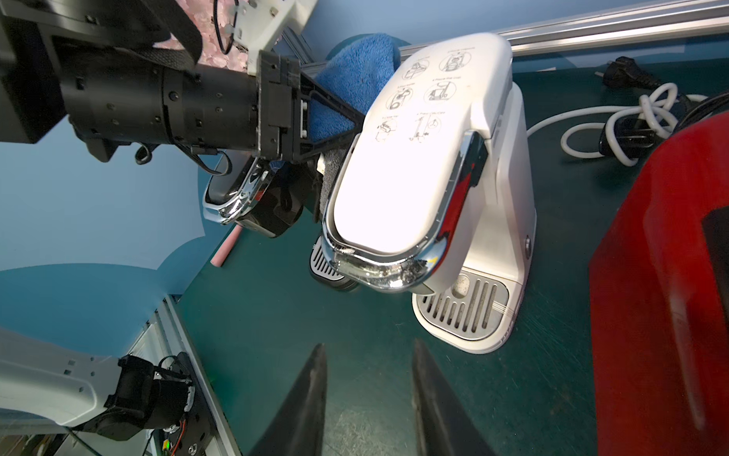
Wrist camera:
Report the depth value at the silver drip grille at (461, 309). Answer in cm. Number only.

31.5

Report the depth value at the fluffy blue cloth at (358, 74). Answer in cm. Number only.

23.2

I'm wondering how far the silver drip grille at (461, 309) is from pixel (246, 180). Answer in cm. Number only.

28.4

